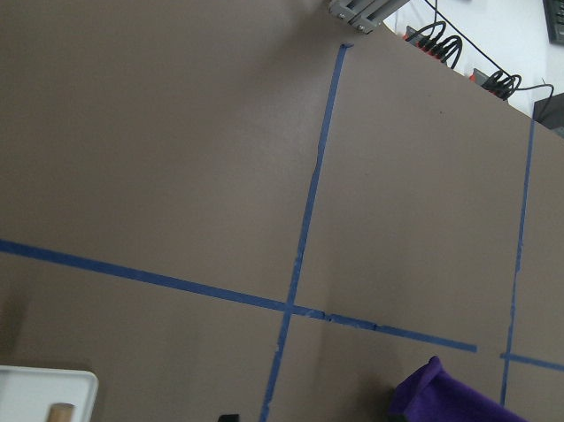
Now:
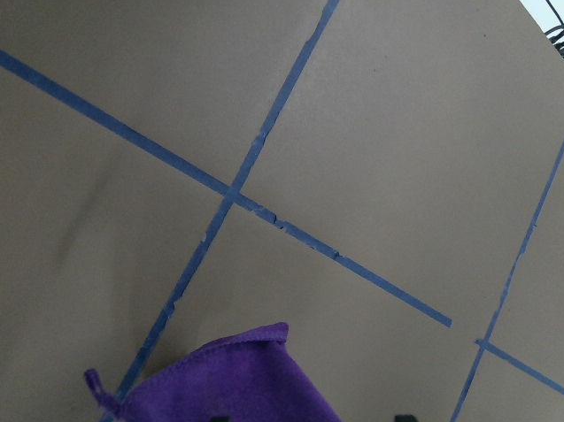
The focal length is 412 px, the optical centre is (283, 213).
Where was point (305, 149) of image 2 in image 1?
[331, 253]
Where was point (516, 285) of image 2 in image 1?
[520, 298]
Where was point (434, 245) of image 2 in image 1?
[446, 291]
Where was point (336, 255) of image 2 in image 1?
[375, 326]
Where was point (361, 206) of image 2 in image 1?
[384, 281]
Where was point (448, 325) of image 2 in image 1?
[474, 350]
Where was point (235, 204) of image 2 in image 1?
[292, 315]
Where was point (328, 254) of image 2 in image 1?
[369, 327]
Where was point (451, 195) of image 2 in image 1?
[449, 247]
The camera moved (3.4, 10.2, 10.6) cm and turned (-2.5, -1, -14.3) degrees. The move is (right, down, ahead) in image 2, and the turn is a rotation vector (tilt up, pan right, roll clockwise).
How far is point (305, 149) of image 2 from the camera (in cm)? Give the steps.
In image 1: (331, 253)
Lens distortion: small
Corrected for the turn = (331, 253) rotated by (2.5, 1, 14.3) degrees = (329, 247)
Shift in y = 247 - 149 = 98 px
Pixels from centre = 247 - 213 = 34 px
Depth = (focal length * move down - pixels from centre * move ahead) / shift = (412 * 10.2 - 34 * 10.6) / 98 = (4202.4 - 360.4) / 98 = 3842 / 98 = 39.2 cm
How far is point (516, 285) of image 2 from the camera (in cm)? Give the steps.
In image 1: (520, 298)
Lens distortion: small
Corrected for the turn = (520, 298) rotated by (2.5, 1, 14.3) degrees = (501, 337)
Shift in y = 337 - 285 = 52 px
Pixels from centre = 337 - 213 = 124 px
Depth = (focal length * move down - pixels from centre * move ahead) / shift = (412 * 10.2 - 124 * 10.6) / 52 = (4202.4 - 1314.4) / 52 = 2888 / 52 = 55.5 cm
